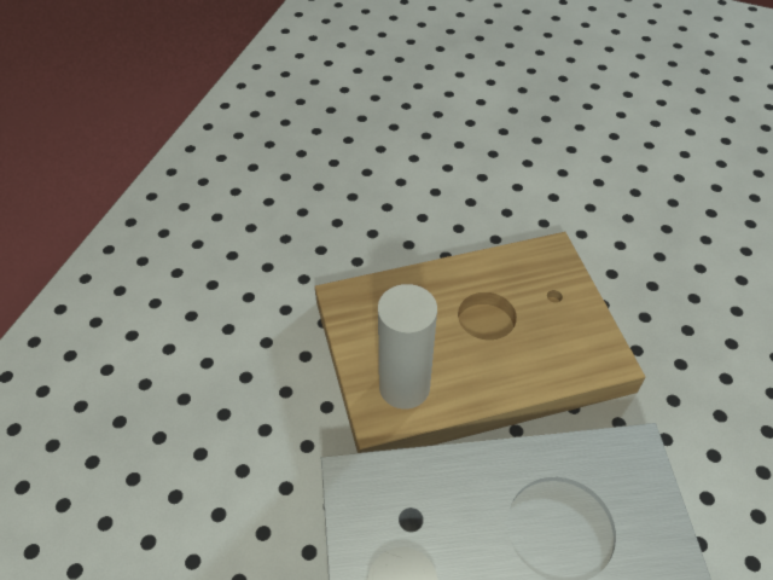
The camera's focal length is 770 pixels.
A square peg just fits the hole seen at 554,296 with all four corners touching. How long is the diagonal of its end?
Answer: About 0.008 m
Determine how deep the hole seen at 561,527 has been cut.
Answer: About 0.004 m
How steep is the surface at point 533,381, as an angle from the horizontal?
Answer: About 0 degrees
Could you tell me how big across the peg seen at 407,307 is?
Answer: About 0.025 m
